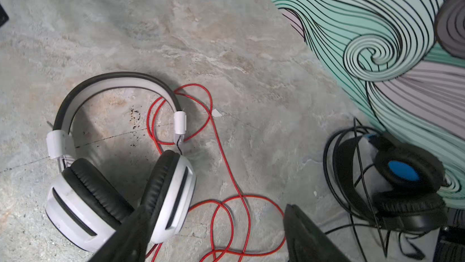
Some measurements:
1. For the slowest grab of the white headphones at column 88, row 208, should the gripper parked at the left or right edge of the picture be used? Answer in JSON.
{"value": "right"}
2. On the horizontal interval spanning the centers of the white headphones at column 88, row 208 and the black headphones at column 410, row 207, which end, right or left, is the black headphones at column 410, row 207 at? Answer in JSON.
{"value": "right"}
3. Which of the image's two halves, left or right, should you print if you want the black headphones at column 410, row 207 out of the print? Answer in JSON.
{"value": "left"}
